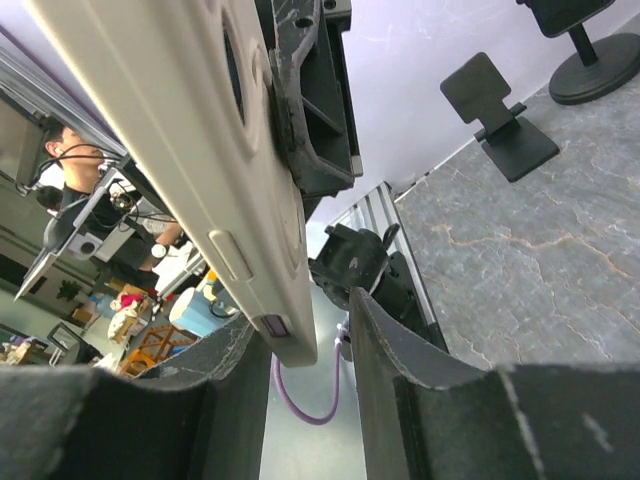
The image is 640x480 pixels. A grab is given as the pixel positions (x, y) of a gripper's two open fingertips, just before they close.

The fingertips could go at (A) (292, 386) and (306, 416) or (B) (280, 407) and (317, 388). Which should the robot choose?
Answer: B

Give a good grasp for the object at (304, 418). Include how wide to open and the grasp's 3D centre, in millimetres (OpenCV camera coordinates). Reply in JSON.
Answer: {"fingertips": [[281, 404], [312, 379]], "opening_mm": 50, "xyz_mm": [-25, 176, 452]}

